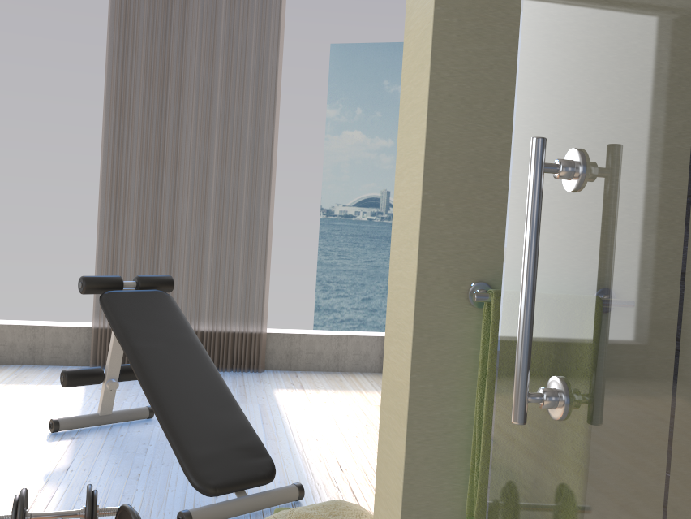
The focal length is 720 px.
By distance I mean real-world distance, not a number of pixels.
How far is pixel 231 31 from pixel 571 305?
4.39m

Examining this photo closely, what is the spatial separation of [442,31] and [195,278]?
381 cm

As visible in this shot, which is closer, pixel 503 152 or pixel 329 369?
pixel 503 152

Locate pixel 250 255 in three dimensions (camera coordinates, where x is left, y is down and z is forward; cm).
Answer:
(64, -3, 484)

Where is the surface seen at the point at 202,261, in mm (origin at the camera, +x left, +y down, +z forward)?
(947, 10, 4782)

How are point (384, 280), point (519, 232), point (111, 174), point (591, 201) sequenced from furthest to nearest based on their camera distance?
point (384, 280)
point (111, 174)
point (519, 232)
point (591, 201)

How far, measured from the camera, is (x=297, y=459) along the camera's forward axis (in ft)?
10.5

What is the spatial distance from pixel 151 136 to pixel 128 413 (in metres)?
1.91

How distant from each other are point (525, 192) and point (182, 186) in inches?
161

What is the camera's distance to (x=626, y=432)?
63 centimetres

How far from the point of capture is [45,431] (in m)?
3.39

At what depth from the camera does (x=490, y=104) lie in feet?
4.03

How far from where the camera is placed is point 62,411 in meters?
3.73

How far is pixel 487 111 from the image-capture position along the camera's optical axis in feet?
4.03

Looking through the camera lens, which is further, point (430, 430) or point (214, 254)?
point (214, 254)

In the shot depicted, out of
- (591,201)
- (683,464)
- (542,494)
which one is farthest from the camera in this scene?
(542,494)

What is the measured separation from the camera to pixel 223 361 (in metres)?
4.85

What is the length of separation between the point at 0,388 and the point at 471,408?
3.60 m

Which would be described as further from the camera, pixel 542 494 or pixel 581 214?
pixel 542 494

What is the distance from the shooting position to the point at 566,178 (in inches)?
29.1

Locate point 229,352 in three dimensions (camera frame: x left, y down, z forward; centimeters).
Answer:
(77, 62, 485)

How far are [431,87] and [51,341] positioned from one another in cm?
416

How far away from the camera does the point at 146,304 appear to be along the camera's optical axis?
3.23 m
